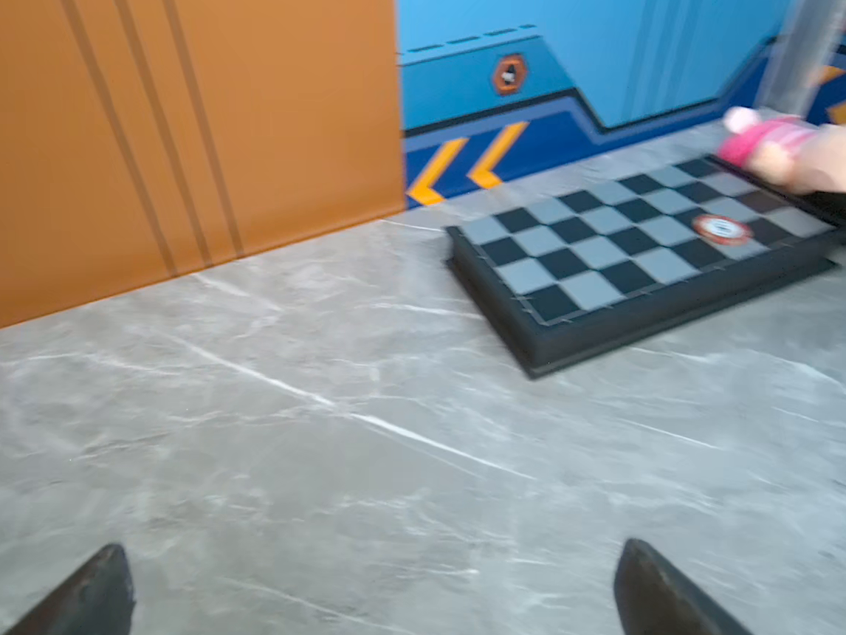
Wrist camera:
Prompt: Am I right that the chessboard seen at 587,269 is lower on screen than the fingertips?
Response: No

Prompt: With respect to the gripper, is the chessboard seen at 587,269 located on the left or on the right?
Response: Right

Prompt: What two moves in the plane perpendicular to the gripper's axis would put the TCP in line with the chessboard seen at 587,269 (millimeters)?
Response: Right: 181 mm, then down: 85 mm

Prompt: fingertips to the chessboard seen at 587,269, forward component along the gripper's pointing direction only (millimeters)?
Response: 311 mm

